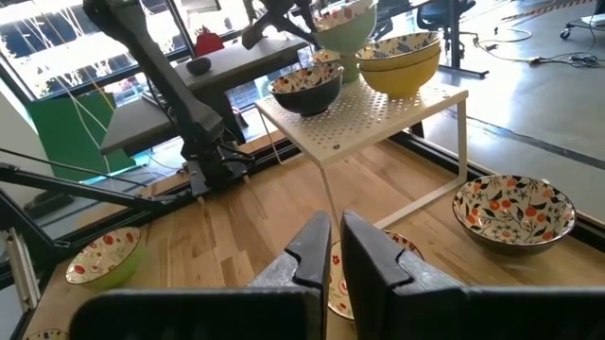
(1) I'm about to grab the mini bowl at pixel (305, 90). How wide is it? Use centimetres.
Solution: It's about 9.7 cm across.
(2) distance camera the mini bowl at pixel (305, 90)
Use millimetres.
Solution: 431 mm or so.
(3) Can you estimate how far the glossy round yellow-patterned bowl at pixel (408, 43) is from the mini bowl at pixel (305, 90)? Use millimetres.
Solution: 170 mm or so.
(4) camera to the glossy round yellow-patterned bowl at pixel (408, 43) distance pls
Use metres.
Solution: That's 0.450 m.
